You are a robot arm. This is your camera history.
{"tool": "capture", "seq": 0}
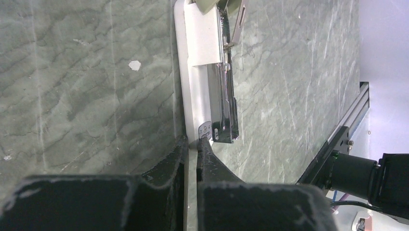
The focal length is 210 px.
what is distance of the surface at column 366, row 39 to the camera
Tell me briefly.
I'd say 18.2 inches.
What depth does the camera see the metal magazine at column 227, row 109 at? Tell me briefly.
Depth: 5.5 inches.
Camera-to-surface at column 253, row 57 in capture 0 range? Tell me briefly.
Its depth is about 8.0 inches.
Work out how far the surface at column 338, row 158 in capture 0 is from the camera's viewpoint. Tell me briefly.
Close to 13.4 inches.
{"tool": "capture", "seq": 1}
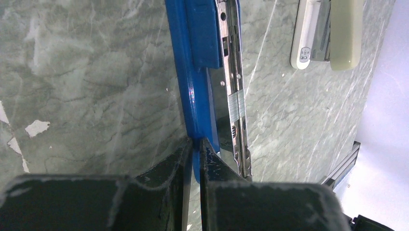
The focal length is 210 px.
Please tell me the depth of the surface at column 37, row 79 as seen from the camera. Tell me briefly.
Approximately 3.4 inches.
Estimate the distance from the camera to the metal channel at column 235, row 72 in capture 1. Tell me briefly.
5.0 inches.
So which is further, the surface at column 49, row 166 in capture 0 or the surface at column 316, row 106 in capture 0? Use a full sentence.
The surface at column 316, row 106 in capture 0 is further away.
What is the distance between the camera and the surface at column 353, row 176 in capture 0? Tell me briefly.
Maybe 12.3 inches.
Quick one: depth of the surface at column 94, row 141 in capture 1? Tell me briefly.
Roughly 4.3 inches from the viewpoint.
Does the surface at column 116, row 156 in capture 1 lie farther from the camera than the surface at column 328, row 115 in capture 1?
No.
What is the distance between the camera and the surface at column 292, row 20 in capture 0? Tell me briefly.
I'd estimate 9.6 inches.
